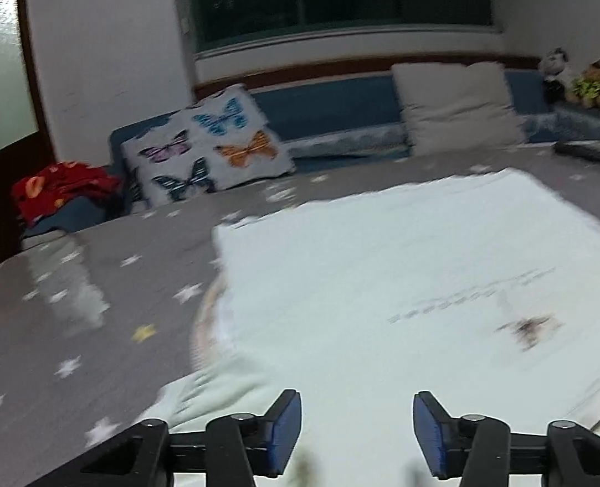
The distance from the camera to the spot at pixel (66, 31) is 1.65 meters.
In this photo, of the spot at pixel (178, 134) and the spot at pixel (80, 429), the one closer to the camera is the spot at pixel (80, 429).
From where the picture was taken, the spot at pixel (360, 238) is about 0.41 meters away.
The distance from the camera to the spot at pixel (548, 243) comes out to 0.34 meters.
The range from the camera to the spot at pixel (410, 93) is 1.79 meters.
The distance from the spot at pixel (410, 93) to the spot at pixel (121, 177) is 1.36 meters.
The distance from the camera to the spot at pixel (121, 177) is 1.74 meters.
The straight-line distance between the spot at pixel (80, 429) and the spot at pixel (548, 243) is 0.42 meters.
